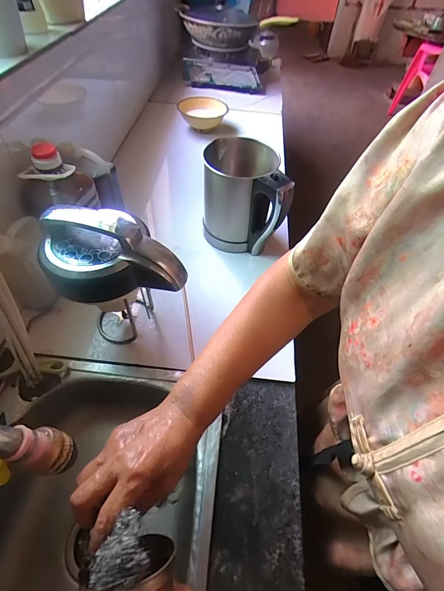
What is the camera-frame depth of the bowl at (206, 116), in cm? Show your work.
Opposite edges: (177, 108), (228, 108)
Real size across the line of sight ≈ 19.5 cm
Size in the image = 228 - 177 = 51 px
Focal length ≈ 310 px
Distance from the camera = focal length · real size / size in the image = 310 · 19.5 / 51 = 118.5 cm
